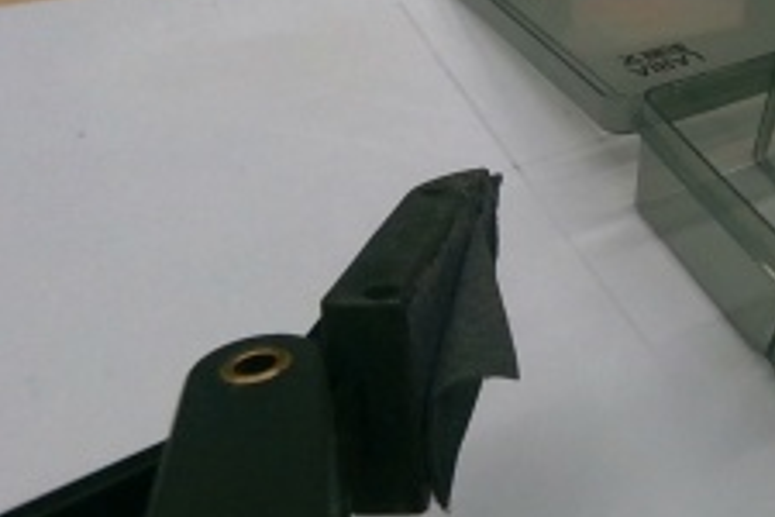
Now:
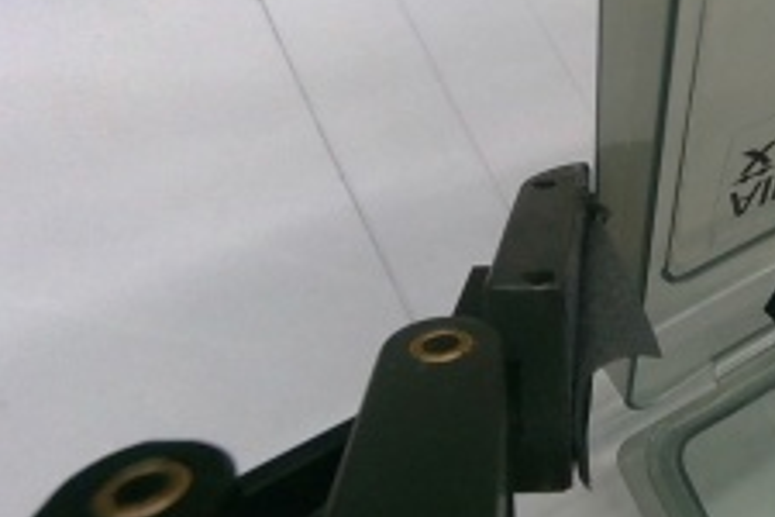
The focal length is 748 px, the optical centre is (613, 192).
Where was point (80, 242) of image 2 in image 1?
[288, 103]
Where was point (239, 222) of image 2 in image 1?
[384, 96]
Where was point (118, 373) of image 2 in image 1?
[308, 159]
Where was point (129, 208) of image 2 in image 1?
[318, 89]
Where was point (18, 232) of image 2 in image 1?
[253, 99]
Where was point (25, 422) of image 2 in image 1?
[251, 177]
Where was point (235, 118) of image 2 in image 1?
[383, 53]
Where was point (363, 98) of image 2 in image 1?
[462, 44]
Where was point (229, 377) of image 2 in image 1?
[376, 162]
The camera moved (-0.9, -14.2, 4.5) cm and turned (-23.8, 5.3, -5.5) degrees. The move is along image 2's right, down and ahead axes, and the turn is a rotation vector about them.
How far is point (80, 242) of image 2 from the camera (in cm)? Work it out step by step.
Same point in image 1: (288, 103)
Lens distortion: small
With the camera's turn undone = (288, 103) rotated by (23.8, -5.3, 5.5) degrees = (166, -310)
Parallax in y = -310 - 242 = -552 px
Pixels from centre = -310 - 192 = -502 px
Depth = (focal length × move down - pixels from centre × move ahead) / parallax = (748 × (-14.2) - (-502) × 4.5) / (-552) = (-10621.6 - (-2259)) / (-552) = -8362.6 / (-552) = 15.1 cm
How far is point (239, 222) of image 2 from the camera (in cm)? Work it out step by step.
Same point in image 1: (384, 96)
Lens distortion: small
With the camera's turn undone = (384, 96) rotated by (23.8, -5.3, 5.5) degrees = (288, -302)
Parallax in y = -302 - 222 = -524 px
Pixels from centre = -302 - 192 = -494 px
Depth = (focal length × move down - pixels from centre × move ahead) / parallax = (748 × (-14.2) - (-494) × 4.5) / (-524) = (-10621.6 - (-2223)) / (-524) = -8398.6 / (-524) = 16.0 cm
